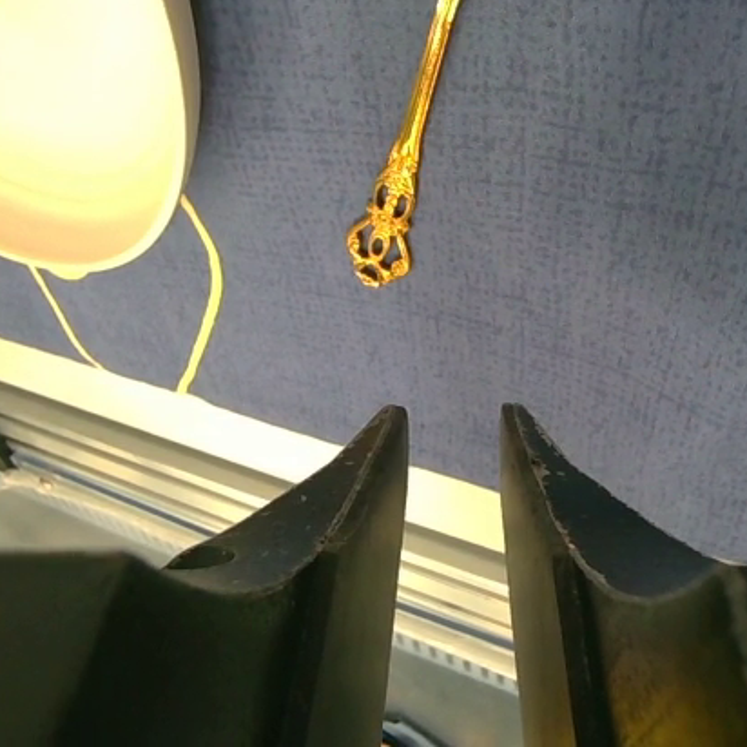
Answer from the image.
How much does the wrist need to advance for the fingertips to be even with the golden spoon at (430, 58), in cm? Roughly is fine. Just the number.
7
